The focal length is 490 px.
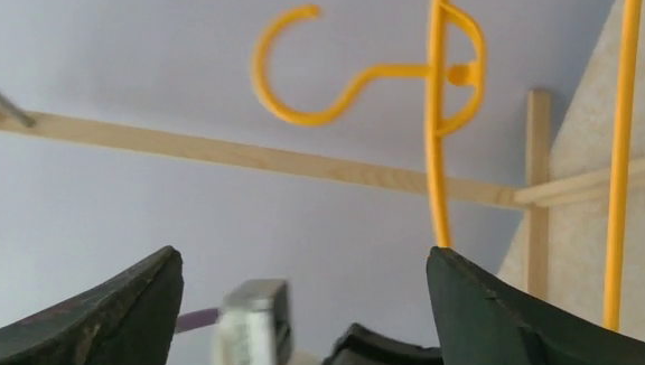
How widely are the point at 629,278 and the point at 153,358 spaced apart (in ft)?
1.483

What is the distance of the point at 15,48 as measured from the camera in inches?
19.84

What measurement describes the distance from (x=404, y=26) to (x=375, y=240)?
0.276 metres

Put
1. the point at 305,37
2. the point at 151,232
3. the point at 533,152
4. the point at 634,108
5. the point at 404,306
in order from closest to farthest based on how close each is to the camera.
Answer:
the point at 634,108
the point at 305,37
the point at 533,152
the point at 151,232
the point at 404,306

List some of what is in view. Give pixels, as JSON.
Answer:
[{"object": "yellow hanger", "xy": [437, 140]}]

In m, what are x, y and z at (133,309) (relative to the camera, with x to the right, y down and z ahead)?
(-0.041, 0.027, 0.104)

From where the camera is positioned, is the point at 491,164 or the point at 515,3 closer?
the point at 515,3

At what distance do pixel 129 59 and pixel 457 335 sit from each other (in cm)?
50.0

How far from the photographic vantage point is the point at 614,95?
1.596ft

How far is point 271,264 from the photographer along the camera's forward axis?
2.127 ft

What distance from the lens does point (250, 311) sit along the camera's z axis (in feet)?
0.722

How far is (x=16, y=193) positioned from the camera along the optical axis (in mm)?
566

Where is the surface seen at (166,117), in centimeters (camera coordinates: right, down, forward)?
(-17.8, -7.5, 55.1)

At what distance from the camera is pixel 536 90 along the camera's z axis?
0.587 metres

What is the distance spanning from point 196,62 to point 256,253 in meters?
0.255

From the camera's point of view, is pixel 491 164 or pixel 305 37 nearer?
pixel 305 37

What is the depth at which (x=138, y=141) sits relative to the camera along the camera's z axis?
47.7 centimetres

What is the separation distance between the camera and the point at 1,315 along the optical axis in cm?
63.1
